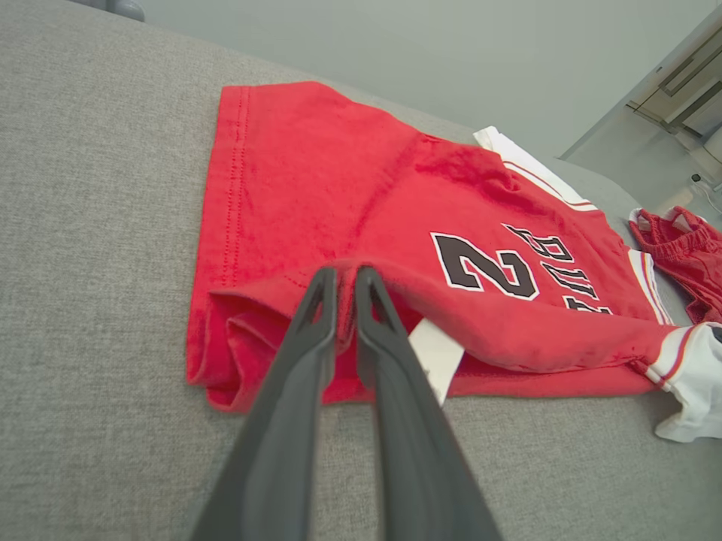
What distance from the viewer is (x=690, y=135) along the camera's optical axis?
327.9cm

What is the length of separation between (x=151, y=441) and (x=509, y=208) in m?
0.292

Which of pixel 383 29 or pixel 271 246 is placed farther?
pixel 383 29

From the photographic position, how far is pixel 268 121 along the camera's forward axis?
208 millimetres

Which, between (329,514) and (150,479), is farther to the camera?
(329,514)

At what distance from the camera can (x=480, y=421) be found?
185 mm

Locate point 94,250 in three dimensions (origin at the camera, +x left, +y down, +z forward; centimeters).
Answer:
(10.8, -0.8, 13.8)

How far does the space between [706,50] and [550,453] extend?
3835 millimetres

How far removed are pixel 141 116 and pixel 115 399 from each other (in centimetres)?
15.3

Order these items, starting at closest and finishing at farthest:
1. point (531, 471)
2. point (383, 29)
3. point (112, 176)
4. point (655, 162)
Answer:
1. point (112, 176)
2. point (531, 471)
3. point (383, 29)
4. point (655, 162)

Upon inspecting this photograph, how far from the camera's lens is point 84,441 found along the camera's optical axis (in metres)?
0.109

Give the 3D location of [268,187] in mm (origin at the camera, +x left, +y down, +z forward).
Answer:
(47, -43, 185)

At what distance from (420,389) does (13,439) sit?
125 mm

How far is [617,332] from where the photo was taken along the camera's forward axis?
24.1cm

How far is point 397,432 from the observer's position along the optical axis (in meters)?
0.063

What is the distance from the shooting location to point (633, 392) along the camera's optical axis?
0.253 meters

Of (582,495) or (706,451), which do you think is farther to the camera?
(706,451)

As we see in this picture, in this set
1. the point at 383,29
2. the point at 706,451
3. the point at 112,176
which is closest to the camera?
the point at 112,176

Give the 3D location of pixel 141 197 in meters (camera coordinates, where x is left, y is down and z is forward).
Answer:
(0.102, -0.034, 0.160)

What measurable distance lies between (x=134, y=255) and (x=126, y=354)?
43 millimetres

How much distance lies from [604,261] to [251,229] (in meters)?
0.297

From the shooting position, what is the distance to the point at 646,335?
259 mm

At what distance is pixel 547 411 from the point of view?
8.28 inches
